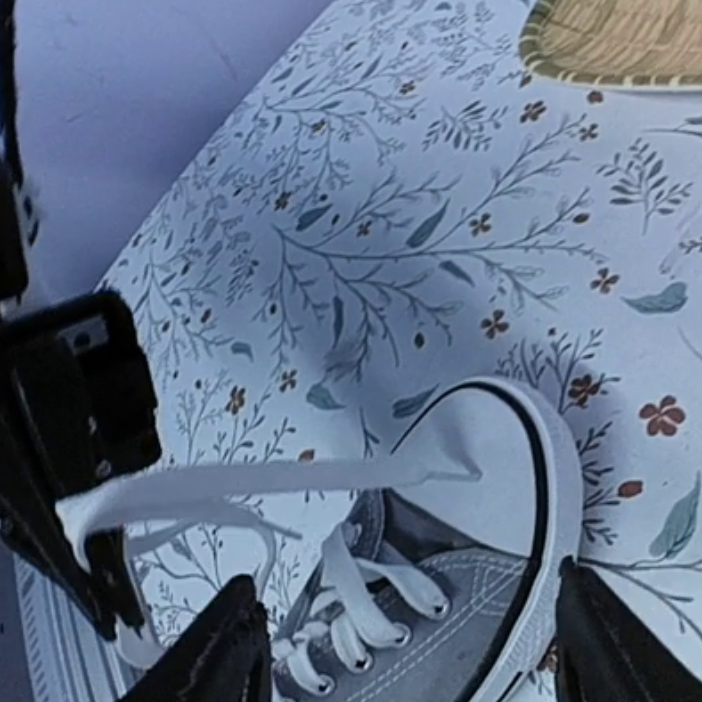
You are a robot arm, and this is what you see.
The Euclidean distance from the gripper fingertips to the white toe cap at 499,455 is 0.107 meters.
